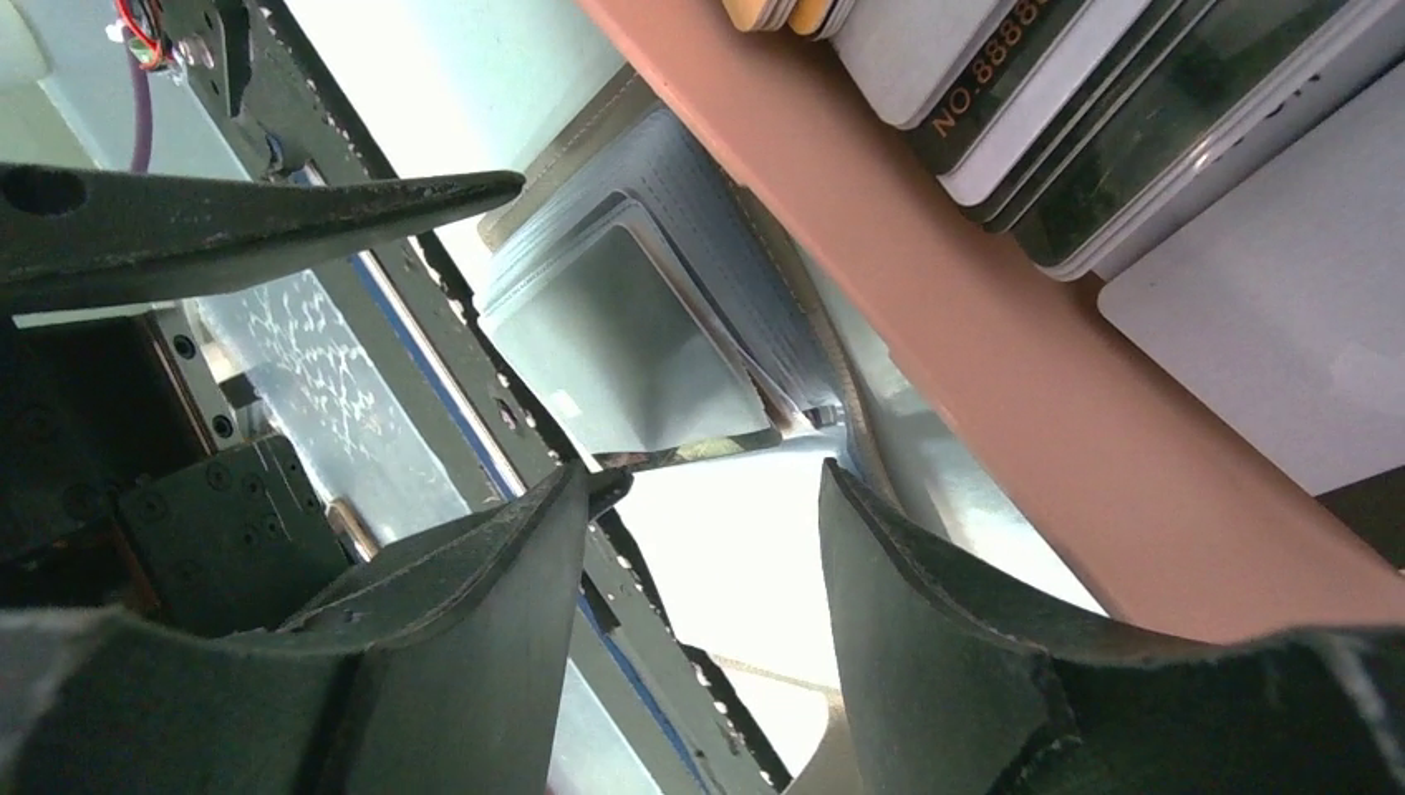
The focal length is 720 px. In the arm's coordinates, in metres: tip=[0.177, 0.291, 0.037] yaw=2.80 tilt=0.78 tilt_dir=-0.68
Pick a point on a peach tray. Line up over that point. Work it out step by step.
Peach tray: pixel (1207, 550)
Going straight down, the gripper lands at: (735, 452)
Error right in the image ≈ 0.080 m
Error up in the image ≈ 0.041 m, after correcting for the viewing angle (in raw pixels, the point is below the landing spot)
Image right, in the arm's axes = (cos(yaw), sin(yaw)) = (cos(2.80), sin(2.80)) = (-0.942, 0.335)
Image up, in the arm's axes = (-sin(yaw), cos(yaw)) = (-0.335, -0.942)
Move = error right × image right + error up × image up = 0.080 × (-0.942, 0.335) + 0.041 × (-0.335, -0.942) = (-0.089, -0.012) m
Target = tip + move = (0.177, 0.291) + (-0.089, -0.012) = (0.088, 0.279) m
Length of the move = √((-0.089)² + (-0.012)²) = 0.090 m
Lined up already (within 0.02 m)? 0.090 ≥ 0.02, so no
